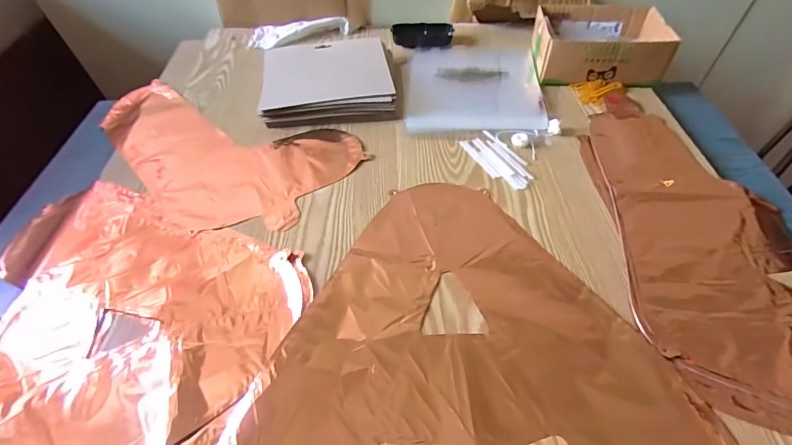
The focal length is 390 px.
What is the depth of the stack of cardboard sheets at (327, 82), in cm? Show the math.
Endpoints: (257, 109), (396, 90)
Real size: about 22.2 cm
Size in the image = sqrt((396 - 257)^2 + (109 - 90)^2) = 140 px
Depth = focal length * real size / size in the image = 390 * 22.2 / 140 = 61.8 cm
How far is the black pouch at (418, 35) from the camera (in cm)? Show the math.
Endpoints: (392, 36), (453, 34)
Real size: about 11.1 cm
Size in the image = sqrt((453 - 392)^2 + (36 - 34)^2) = 61 px
Depth = focal length * real size / size in the image = 390 * 11.1 / 61 = 71.0 cm
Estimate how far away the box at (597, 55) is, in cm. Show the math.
Endpoints: (531, 40), (681, 42)
Real size: about 24.4 cm
Size in the image = sqrt((681 - 531)^2 + (42 - 40)^2) = 150 px
Depth = focal length * real size / size in the image = 390 * 24.4 / 150 = 63.4 cm
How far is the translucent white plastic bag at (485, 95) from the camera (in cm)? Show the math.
Endpoints: (405, 90), (540, 87)
Real size: about 21.7 cm
Size in the image = sqrt((540 - 405)^2 + (90 - 87)^2) = 135 px
Depth = focal length * real size / size in the image = 390 * 21.7 / 135 = 62.7 cm
